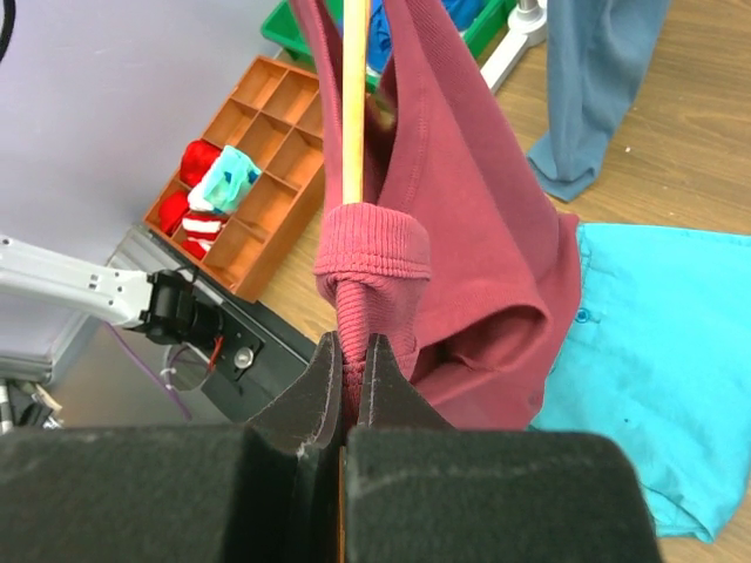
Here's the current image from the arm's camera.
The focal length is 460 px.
- Tell which is farther away: the blue cloth at pixel (601, 40) or the turquoise garment at pixel (232, 173).
= turquoise garment
- Give the true size of the turquoise garment at pixel (232, 173) along its longest axis. Use cm. Digits only.
= 9.3
- What's the grasp width for the turquoise garment at pixel (232, 173) in cm? Digits only.
= 6.2
- Length of the straight line joining the blue cloth at pixel (601, 40) and the turquoise garment at pixel (232, 173) in cm? Digits only.
= 50.1
